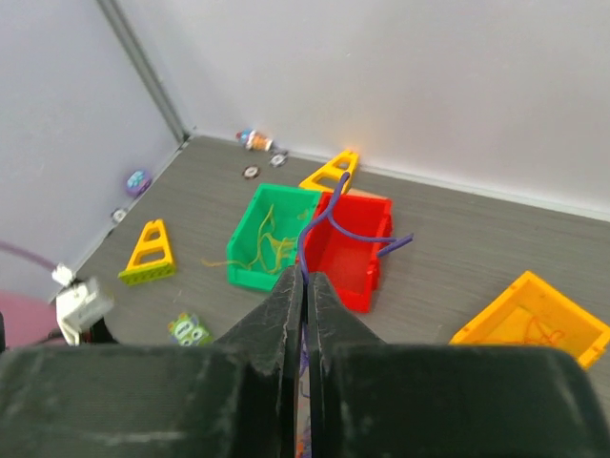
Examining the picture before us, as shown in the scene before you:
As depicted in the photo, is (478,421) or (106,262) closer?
(478,421)

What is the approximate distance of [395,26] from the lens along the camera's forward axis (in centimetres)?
59.4

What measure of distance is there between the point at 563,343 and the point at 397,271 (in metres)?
0.250

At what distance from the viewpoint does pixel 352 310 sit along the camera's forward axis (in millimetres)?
625

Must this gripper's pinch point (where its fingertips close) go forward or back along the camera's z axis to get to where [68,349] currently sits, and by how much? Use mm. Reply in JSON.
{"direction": "back", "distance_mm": 115}

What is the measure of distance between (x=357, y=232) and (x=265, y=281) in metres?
0.184

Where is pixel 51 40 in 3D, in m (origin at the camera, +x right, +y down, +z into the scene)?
(-0.452, -0.337, 0.740)

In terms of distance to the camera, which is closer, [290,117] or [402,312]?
[402,312]

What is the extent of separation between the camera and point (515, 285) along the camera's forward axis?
0.533 metres

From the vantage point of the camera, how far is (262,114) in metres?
0.872

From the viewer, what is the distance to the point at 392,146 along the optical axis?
773mm

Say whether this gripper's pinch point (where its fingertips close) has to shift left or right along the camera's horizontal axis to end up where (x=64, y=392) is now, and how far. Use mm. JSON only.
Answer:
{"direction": "left", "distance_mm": 19}

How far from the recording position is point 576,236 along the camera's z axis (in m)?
0.641

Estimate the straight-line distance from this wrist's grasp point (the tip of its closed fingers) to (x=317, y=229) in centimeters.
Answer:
55.8

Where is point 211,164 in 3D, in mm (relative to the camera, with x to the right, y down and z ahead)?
(-212, -146, 938)

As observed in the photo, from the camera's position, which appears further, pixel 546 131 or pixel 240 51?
pixel 240 51

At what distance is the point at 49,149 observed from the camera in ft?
2.576

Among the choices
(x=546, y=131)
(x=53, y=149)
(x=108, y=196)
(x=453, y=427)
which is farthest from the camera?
(x=108, y=196)

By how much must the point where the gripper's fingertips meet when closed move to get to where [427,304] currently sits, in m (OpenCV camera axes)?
(0.188, 0.099, 0.476)

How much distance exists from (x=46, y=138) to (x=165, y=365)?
897 mm

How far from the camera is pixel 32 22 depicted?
0.707m

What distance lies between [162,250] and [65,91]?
1.150ft

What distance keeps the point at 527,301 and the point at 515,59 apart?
1.088 feet

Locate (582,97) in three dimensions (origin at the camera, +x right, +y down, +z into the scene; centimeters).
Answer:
(37.7, -17.8, 54.7)

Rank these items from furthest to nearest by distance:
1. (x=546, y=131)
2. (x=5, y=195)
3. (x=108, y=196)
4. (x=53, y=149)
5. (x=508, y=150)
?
(x=108, y=196) > (x=53, y=149) > (x=5, y=195) > (x=508, y=150) > (x=546, y=131)

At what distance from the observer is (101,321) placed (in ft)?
1.530

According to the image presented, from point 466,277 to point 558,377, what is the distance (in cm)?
65.3
